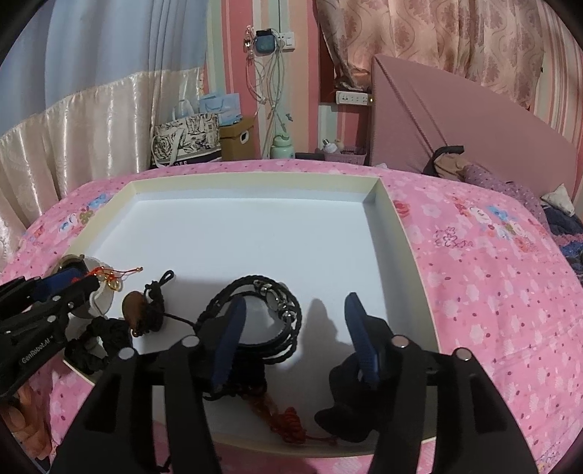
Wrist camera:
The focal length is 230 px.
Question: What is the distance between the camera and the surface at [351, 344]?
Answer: approximately 5.2 inches

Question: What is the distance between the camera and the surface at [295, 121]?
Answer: approximately 39.1 inches

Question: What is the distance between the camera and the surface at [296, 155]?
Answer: approximately 42.3 inches

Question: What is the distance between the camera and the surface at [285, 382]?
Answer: approximately 4.5 inches

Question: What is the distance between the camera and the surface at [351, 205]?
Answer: approximately 9.8 inches

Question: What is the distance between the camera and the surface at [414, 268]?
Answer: approximately 5.5 inches

